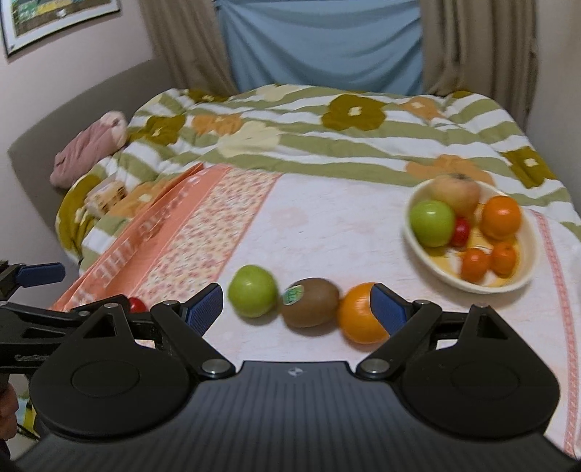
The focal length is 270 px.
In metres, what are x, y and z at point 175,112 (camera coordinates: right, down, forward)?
(-0.591, -0.560, 1.180)

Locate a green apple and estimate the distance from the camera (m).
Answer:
[253,296], 0.254 m

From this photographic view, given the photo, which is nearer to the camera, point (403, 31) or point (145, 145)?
point (145, 145)

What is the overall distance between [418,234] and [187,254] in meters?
0.301

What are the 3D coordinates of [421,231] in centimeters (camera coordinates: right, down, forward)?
(14.5, 0.8, 28.4)

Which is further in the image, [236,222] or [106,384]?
[236,222]

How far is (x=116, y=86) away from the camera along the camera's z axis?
3.392 ft

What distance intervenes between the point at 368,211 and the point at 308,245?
102 millimetres

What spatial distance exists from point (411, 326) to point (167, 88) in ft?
5.883

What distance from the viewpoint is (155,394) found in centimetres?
4.1

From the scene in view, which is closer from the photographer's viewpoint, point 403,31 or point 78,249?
point 78,249

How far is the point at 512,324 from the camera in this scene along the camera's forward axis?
0.693ft

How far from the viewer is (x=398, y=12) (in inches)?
39.94

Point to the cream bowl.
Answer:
[488,285]

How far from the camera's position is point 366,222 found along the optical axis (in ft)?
1.172

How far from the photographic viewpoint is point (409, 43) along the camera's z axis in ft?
3.674

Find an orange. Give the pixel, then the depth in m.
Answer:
[360, 314], 0.223 m

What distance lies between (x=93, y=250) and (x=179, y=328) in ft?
2.635

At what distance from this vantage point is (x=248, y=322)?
0.273m

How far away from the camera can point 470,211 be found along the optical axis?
0.941 feet

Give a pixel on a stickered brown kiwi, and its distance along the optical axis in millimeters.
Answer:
(311,301), 237 millimeters
